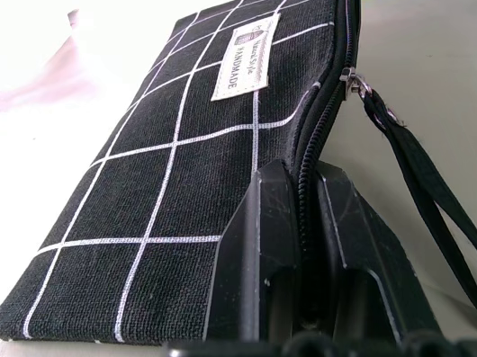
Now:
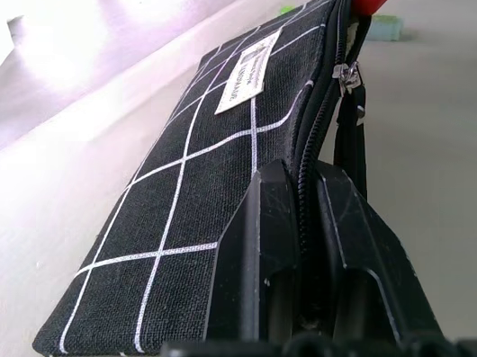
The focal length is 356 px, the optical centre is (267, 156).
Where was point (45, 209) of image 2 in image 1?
hidden
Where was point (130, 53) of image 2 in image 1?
hidden
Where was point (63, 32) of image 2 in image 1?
[117, 18]
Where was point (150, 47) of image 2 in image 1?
hidden
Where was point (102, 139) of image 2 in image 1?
hidden
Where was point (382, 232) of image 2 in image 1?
on the gripper
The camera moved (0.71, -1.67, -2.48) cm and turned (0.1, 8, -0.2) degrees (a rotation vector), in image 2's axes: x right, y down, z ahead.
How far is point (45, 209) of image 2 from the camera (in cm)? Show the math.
Same point in image 1: hidden, so can't triangulate
Estimated depth ≈ 19.1 cm
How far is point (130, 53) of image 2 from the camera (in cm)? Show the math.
Same point in image 1: hidden, so can't triangulate
Estimated depth ≈ 32.6 cm
